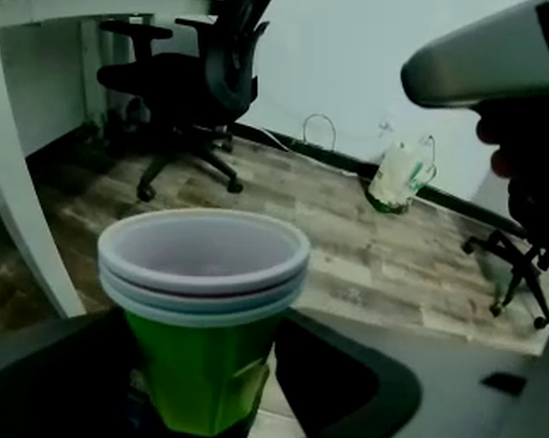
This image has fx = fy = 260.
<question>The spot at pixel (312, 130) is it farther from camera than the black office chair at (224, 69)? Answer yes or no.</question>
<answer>yes</answer>
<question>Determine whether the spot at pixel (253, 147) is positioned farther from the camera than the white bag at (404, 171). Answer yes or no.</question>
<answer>yes</answer>
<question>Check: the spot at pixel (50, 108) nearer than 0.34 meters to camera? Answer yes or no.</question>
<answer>no</answer>
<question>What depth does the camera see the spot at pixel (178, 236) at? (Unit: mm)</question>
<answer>Roughly 95 millimeters.</answer>
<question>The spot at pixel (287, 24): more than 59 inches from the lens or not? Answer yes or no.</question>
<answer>no</answer>
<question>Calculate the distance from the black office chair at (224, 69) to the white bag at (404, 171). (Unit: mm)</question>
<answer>approx 966 millimeters</answer>
